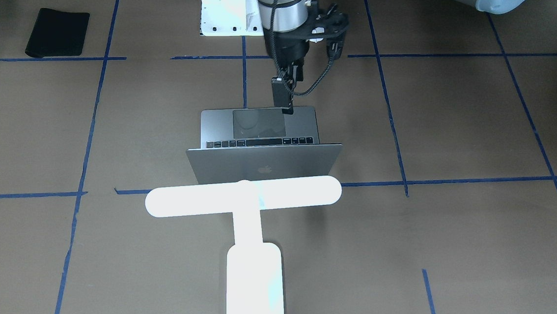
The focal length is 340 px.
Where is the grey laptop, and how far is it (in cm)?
(243, 143), 87.5 cm
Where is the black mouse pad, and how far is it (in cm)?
(55, 33), 100.2 cm
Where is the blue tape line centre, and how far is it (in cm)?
(244, 78), 96.5 cm
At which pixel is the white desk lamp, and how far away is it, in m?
(255, 284), 0.427 m
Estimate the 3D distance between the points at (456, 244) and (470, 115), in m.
0.38
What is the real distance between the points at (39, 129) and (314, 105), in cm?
72.3
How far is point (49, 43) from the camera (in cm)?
97.7
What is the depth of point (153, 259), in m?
0.76
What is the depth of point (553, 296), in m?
0.76
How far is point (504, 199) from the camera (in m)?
0.85
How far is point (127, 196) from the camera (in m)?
0.81
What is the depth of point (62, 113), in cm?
89.5
